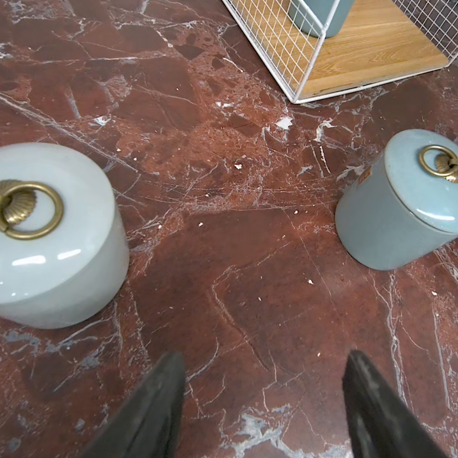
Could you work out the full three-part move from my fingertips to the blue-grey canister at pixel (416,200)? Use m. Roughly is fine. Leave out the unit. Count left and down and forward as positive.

-0.10, 0.00, 0.11

